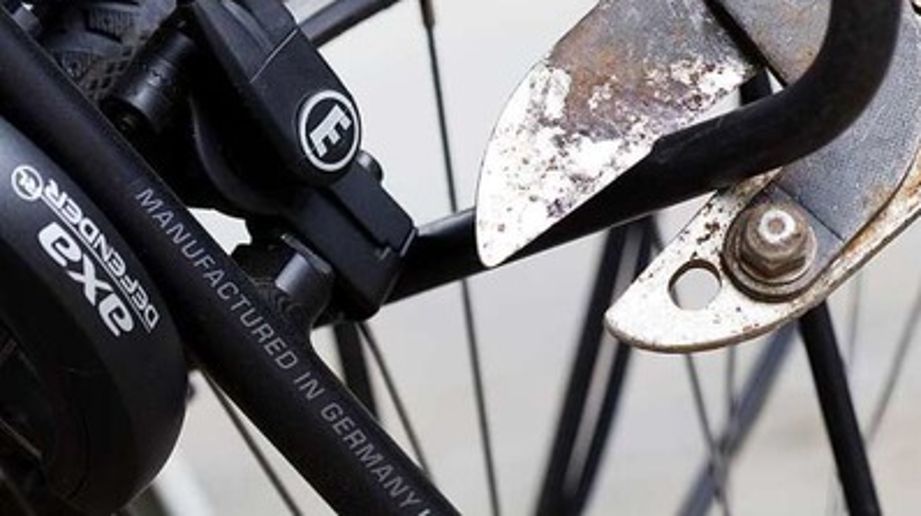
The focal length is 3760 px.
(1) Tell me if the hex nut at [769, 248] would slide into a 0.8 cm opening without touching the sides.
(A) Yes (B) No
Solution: (B)
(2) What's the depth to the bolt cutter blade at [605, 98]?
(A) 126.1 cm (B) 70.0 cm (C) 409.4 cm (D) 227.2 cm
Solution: (B)
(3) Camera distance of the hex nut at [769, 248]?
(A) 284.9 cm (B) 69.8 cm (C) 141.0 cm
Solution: (B)
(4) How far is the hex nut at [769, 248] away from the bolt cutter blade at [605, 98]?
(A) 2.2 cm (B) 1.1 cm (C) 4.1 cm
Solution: (C)
